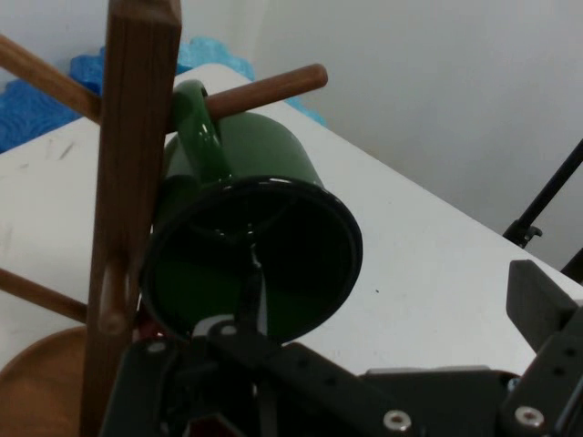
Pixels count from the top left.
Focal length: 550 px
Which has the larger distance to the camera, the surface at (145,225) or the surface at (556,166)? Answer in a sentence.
The surface at (556,166) is more distant.
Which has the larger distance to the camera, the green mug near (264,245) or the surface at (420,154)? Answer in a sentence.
The surface at (420,154) is more distant.
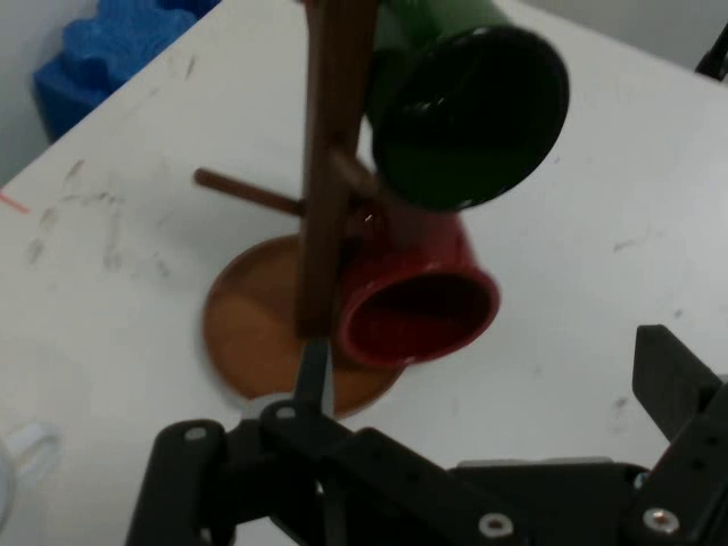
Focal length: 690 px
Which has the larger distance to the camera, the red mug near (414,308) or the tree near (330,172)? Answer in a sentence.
The red mug is more distant.
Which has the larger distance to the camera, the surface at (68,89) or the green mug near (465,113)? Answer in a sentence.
The surface at (68,89) is more distant.
